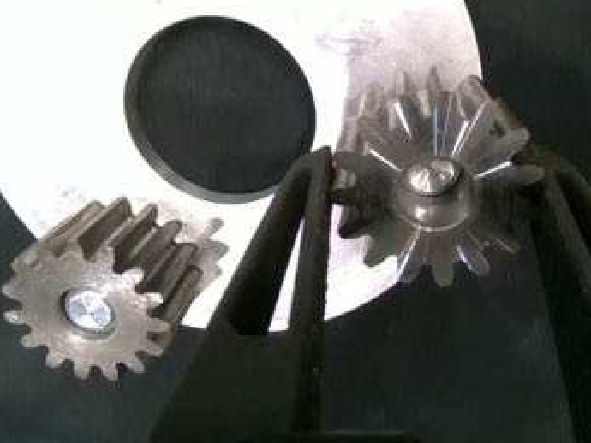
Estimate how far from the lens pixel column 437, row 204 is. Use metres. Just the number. 0.107
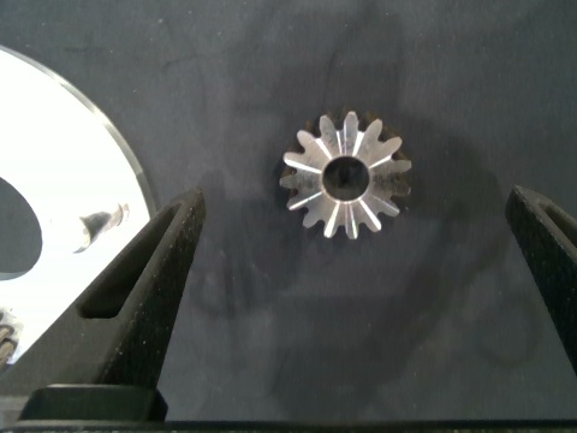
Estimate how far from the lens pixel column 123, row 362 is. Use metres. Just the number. 0.074
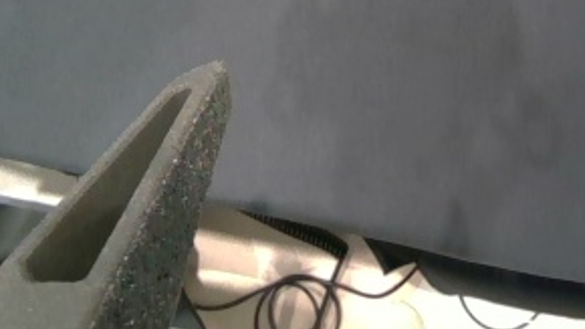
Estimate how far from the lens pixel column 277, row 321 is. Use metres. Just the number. 1.103
